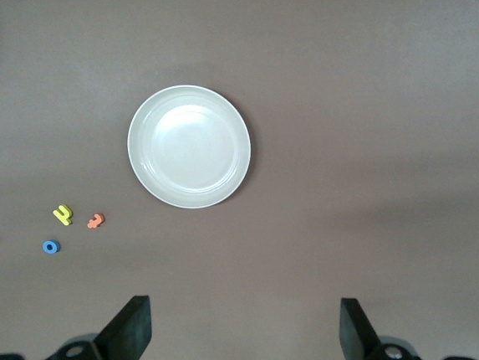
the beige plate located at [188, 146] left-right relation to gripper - left
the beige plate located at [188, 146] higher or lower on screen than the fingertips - higher
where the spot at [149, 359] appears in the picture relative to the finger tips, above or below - below
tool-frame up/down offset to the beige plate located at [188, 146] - up by 84 millimetres
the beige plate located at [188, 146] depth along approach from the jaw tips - 389 millimetres
